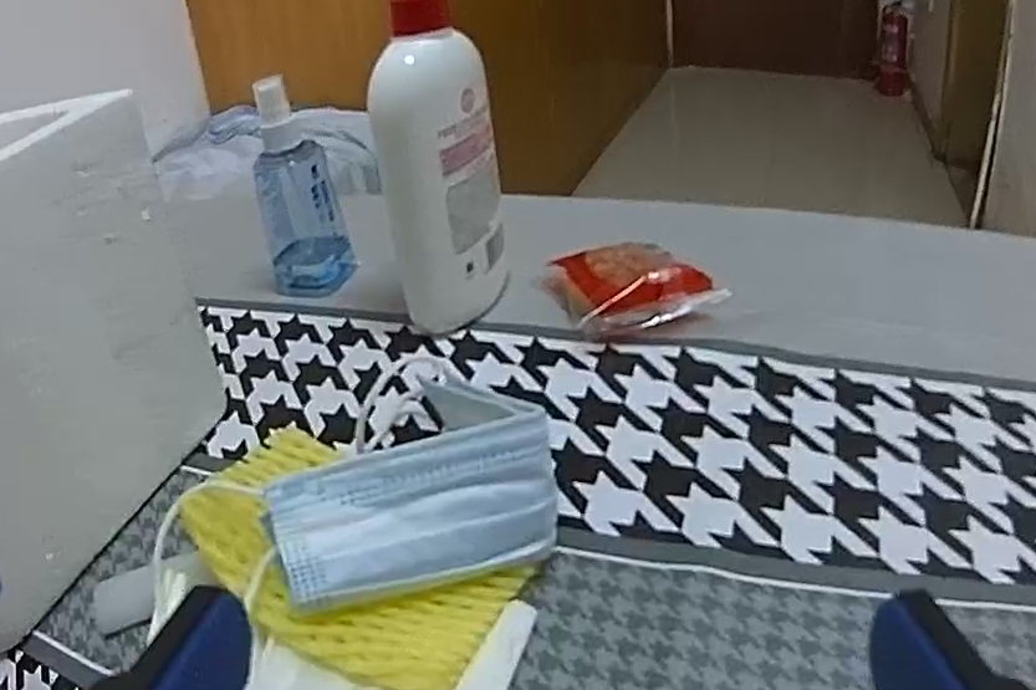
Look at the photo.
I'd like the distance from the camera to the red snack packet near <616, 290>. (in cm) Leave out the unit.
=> 36.0
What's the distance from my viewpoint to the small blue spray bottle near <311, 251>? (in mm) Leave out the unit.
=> 420
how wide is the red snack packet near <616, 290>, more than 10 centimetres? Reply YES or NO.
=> NO
